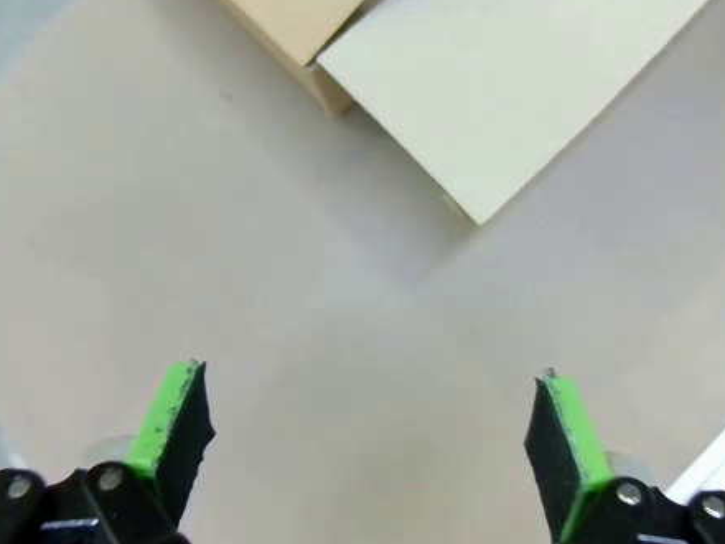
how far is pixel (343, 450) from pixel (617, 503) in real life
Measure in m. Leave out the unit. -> 0.318
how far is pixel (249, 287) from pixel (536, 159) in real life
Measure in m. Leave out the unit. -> 0.218
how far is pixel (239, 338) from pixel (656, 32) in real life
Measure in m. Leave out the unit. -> 0.331
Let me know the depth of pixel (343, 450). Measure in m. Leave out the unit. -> 0.403
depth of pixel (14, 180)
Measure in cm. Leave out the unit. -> 42.8
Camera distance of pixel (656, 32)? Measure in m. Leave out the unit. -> 0.287
